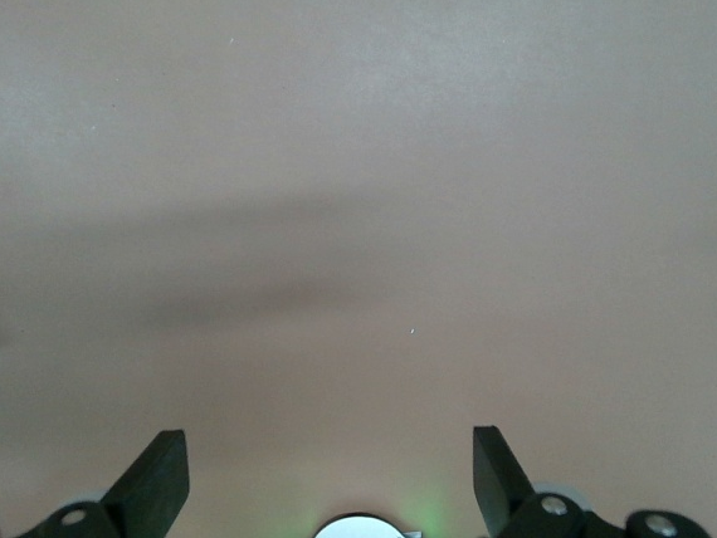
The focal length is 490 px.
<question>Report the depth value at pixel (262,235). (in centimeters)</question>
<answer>Roughly 58.3 cm</answer>
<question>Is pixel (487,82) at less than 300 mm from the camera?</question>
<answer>No</answer>
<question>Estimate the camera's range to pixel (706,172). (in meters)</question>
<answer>Roughly 0.560 m</answer>
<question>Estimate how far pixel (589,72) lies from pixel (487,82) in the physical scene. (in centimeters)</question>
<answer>Roughly 11.4 cm</answer>
